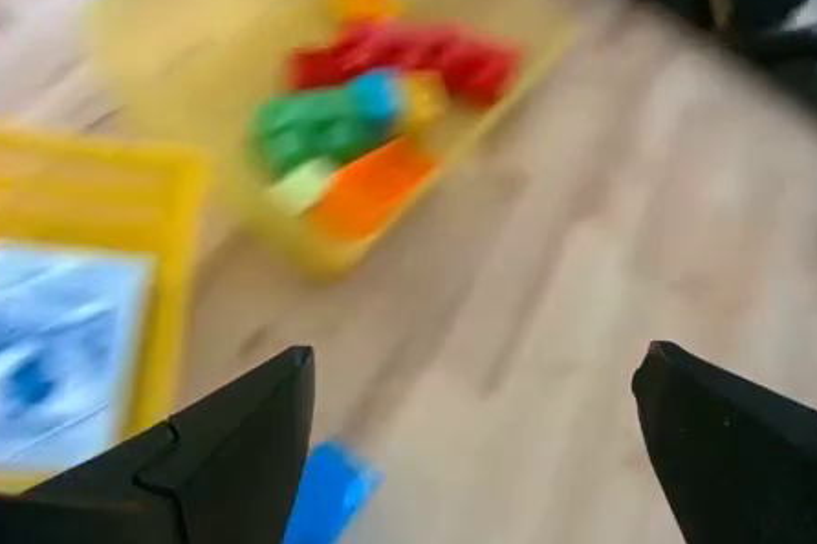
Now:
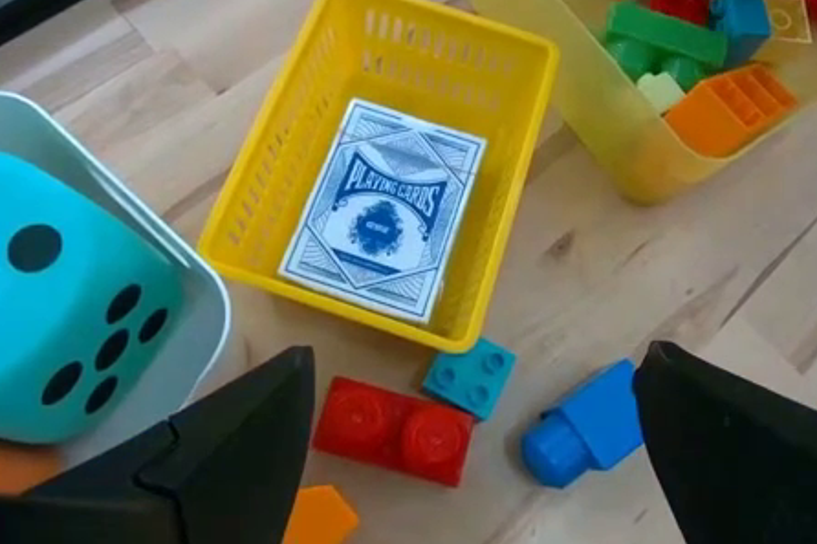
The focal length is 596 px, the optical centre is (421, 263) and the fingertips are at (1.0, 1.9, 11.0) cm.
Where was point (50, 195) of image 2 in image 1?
out of view
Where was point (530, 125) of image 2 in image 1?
[180, 241]
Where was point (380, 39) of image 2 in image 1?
[9, 178]
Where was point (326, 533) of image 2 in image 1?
out of view
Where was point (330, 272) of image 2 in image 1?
out of view
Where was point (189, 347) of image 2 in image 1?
out of view
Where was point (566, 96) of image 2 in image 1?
[233, 195]
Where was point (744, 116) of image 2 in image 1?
[377, 196]
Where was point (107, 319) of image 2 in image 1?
out of view
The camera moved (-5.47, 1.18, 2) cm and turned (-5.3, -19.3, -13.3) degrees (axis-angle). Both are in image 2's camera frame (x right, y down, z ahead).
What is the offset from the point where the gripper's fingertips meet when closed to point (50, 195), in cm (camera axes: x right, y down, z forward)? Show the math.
Same point in image 1: out of view, so can't triangulate
Depth ≈ 20.0 cm
Right of the camera ≈ -12.6 cm
Down from the camera ≈ -2.3 cm
Offset = (right, down, depth) − fingertips = (-12.6, -2.3, 20.0) − (1.0, 1.9, 11.0) = (-13.6, -4.2, 9.0) cm
Between the fingers? no
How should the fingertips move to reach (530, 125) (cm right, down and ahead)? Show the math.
Same point in image 1: (180, 241)
Lens distortion: small
Corrected for the turn = (180, 241) rotated by (5.3, 19.3, 13.3) degrees = (407, 160)
Disparity in x = 407 − 530 = -123 px
Pixels from centre = 407 − 421 = -14 px
Depth = (focal length × move right − pixels from centre × move ahead) ÷ disparity = (596 × (-5.47) − (-14) × 2) ÷ (-123) = (-3260.12 − (-28)) ÷ (-123) = -3232.12 ÷ (-123) = 26.3 cm
Right of the camera = (x − centre x) × depth ÷ focal length = (530 − 421) × 26.3 ÷ 596 = 4.8 cm
Down from the camera = (y − centre y) × depth ÷ focal length = (125 − 263) × 26.3 ÷ 596 = -6.1 cm
Offset = (right, down, depth) − fingertips = (4.8, -6.1, 26.3) − (1.0, 1.9, 11.0) = (3.8, -8.0, 15.3) cm
Between the fingers? no
